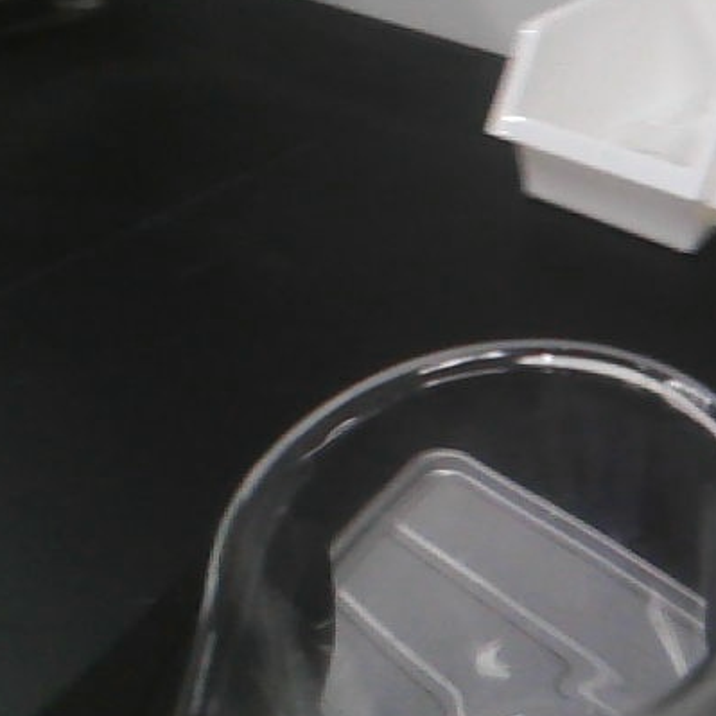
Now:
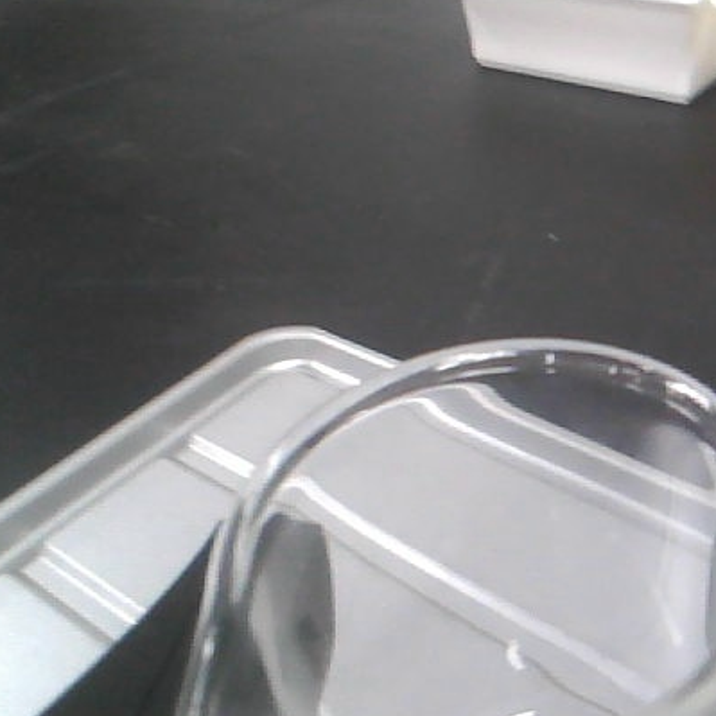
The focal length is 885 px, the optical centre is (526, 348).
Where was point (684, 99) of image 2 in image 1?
[687, 252]
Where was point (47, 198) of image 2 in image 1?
[230, 306]
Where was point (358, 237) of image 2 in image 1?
hidden
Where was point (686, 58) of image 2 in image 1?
[690, 226]
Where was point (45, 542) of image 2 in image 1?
hidden
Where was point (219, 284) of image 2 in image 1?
hidden
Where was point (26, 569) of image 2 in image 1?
hidden
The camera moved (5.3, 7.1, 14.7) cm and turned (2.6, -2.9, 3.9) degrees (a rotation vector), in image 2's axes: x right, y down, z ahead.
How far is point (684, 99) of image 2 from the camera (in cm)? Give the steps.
Same point in image 1: (687, 252)
Lens distortion: small
Without the rotation = (687, 252) rotated by (-2.6, 2.9, -3.9) degrees = (727, 279)
Parallax in y = 279 - 99 = 180 px
Pixels from centre = 279 - 348 = -69 px
Depth = (focal length * move down - pixels from centre * move ahead) / parallax = (885 * 7.1 - (-69) * 14.7) / 180 = (6283.5 - (-1014.3)) / 180 = 7297.8 / 180 = 40.5 cm
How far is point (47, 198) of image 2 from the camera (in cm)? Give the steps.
Same point in image 1: (230, 306)
Lens distortion: small
Without the rotation = (230, 306) rotated by (-2.6, 2.9, -3.9) degrees = (278, 365)
Parallax in x = 278 - 47 = 231 px
Pixels from centre = 278 - 526 = -248 px
Depth = (focal length * move right - pixels from centre * move ahead) / parallax = (885 * 5.3 - (-248) * 14.7) / 231 = (4690.5 - (-3645.6)) / 231 = 8336.1 / 231 = 36.1 cm
